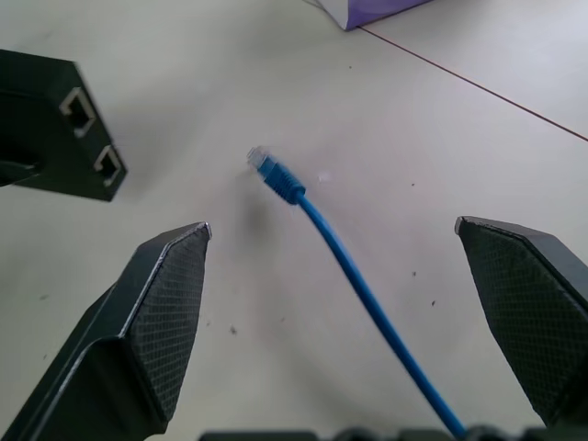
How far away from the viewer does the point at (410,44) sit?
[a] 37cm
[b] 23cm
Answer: b
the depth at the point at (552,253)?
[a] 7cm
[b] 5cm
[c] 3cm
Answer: a
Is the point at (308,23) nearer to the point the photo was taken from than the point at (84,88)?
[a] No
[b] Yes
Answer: a
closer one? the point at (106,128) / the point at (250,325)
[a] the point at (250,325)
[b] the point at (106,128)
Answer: a
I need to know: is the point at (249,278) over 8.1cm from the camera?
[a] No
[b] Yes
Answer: b
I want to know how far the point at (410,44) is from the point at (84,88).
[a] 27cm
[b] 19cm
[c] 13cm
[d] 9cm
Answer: b
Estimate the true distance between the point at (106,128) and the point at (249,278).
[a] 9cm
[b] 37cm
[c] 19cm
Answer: a
